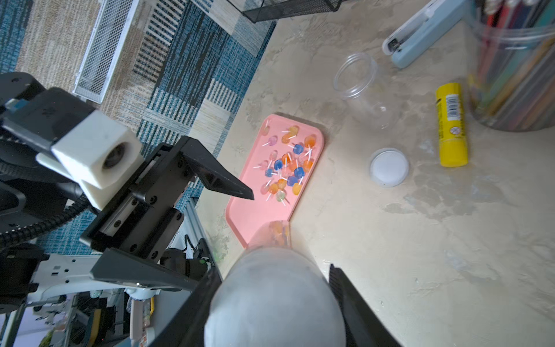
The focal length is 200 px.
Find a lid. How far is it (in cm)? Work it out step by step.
Position in the image: (388, 159)
Edge pixels: (387, 187), (390, 148)
Size in the image = √((390 - 387)² + (187 - 148)²) = 39 px
Real size ≈ 5.7 cm
Distance = focal length × real size / size in the image = 200 × 5.7 / 39 = 29.2 cm
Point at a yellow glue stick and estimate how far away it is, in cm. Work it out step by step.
Position in the image: (453, 152)
Edge pixels: (448, 83), (454, 166)
Size in the image = √((454 - 448)² + (166 - 83)²) = 83 px
Real size ≈ 10.1 cm
Distance = focal length × real size / size in the image = 200 × 10.1 / 83 = 24.3 cm
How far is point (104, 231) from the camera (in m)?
0.154
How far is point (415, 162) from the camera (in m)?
0.276
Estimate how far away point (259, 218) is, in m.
0.476
